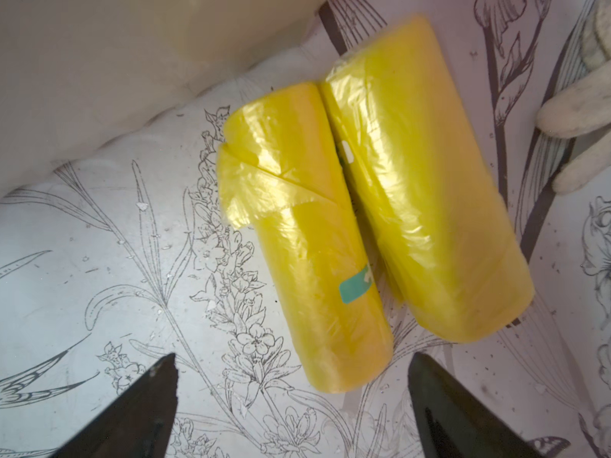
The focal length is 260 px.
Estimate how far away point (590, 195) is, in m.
0.158
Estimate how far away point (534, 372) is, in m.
0.177
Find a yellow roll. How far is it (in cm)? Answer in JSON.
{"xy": [283, 193], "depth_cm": 10.5}
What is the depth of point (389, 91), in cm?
10.2
